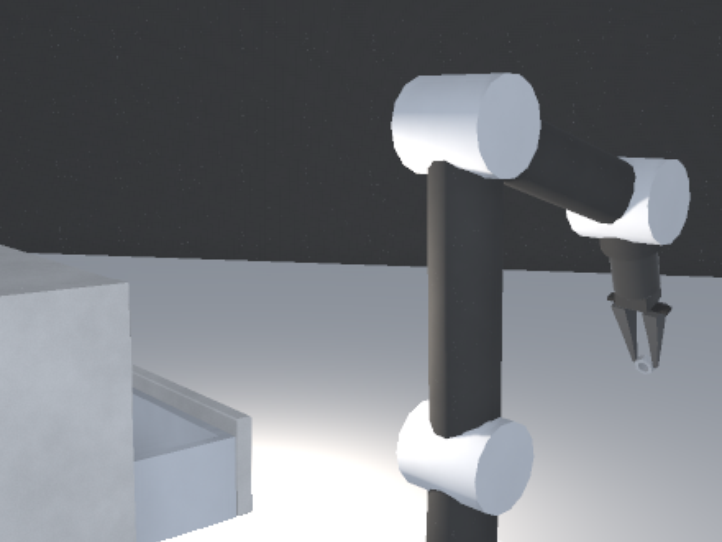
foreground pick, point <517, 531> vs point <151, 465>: Point <151, 465>.
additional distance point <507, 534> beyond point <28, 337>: 29.0 inches.
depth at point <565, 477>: 56.0 inches.
